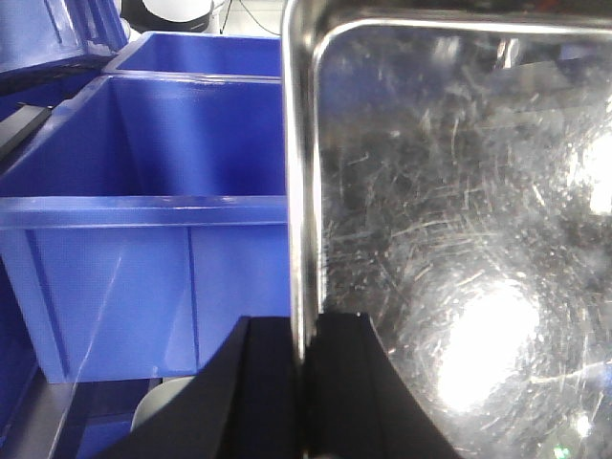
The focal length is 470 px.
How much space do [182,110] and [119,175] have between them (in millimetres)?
120

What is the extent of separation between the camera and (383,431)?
7.5 cm

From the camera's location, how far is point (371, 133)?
0.562 feet

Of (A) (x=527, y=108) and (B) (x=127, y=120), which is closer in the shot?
(A) (x=527, y=108)

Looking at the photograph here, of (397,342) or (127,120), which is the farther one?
(127,120)

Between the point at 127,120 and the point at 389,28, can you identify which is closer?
the point at 389,28

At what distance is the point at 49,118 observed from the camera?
0.465 meters

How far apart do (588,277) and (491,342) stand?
44 mm

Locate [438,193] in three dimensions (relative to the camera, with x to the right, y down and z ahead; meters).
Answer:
(0.054, -0.006, 0.176)

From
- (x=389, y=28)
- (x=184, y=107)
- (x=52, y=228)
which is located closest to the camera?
(x=389, y=28)

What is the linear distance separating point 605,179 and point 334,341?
0.460 ft

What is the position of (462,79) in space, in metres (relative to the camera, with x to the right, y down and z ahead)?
(0.059, -0.045, 0.167)

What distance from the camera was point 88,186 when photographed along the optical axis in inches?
19.87

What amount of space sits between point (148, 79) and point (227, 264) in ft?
1.140

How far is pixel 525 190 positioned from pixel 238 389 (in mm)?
140

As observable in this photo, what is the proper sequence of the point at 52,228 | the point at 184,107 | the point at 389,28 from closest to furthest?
1. the point at 389,28
2. the point at 52,228
3. the point at 184,107

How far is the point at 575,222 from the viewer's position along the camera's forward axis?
0.589 ft

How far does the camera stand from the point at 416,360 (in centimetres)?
16.9

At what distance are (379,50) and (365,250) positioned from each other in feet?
0.230

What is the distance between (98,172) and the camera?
1.763 feet

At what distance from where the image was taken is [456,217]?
17.6 centimetres

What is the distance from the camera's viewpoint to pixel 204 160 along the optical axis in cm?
67.5

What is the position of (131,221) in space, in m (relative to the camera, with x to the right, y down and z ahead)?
(-0.111, 0.008, 0.320)
